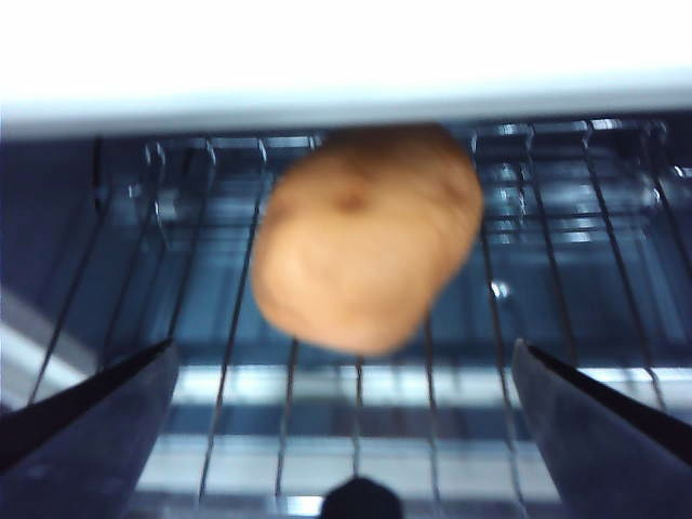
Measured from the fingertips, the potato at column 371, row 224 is 0.04m away.
